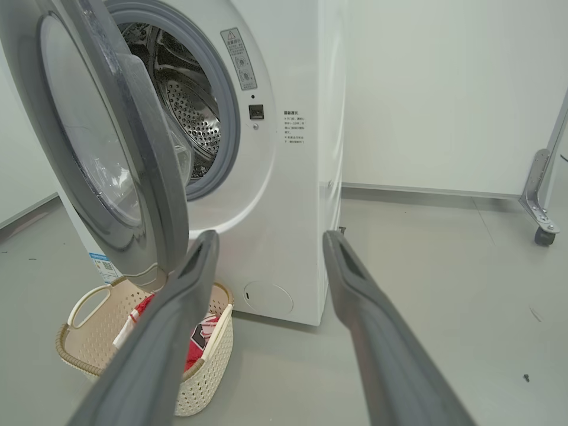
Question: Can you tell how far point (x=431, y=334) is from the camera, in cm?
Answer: 59.7

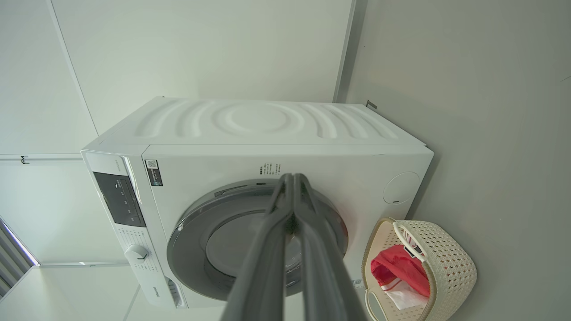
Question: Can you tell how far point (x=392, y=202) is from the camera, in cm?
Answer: 58.4

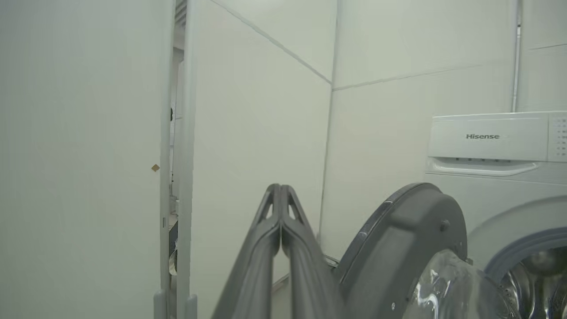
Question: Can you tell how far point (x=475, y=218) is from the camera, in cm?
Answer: 42.8

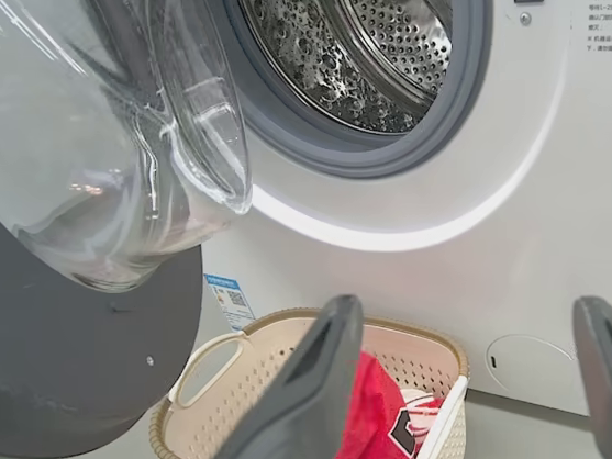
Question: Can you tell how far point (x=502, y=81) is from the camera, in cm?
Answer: 41.9

